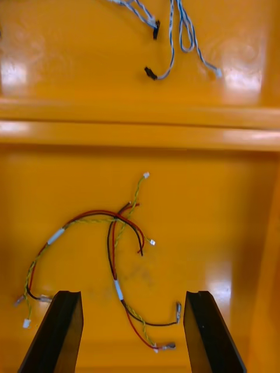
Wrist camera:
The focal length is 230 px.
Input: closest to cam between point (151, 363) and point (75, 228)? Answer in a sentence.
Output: Pretty sure it's point (75, 228).
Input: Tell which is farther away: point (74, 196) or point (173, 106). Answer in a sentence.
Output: I'd go with point (74, 196).
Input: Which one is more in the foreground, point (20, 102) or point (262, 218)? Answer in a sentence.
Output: The closer one is point (20, 102).
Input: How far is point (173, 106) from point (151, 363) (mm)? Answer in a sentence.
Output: I'd say 299 mm.
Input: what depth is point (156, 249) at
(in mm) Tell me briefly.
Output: Estimated at 249 mm.
